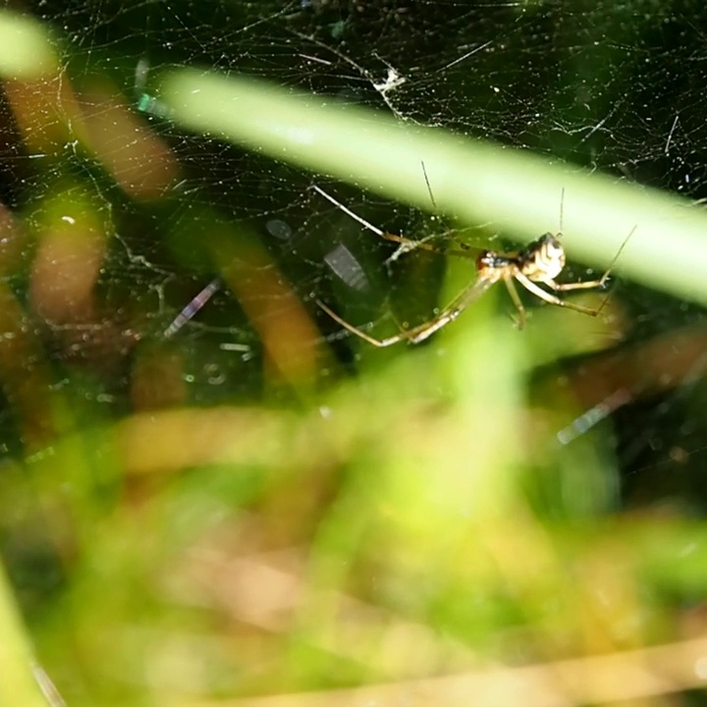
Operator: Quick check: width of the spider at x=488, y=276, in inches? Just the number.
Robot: 0.4
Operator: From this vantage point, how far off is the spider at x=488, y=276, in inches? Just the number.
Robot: 3.1
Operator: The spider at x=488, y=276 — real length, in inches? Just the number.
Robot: 0.7
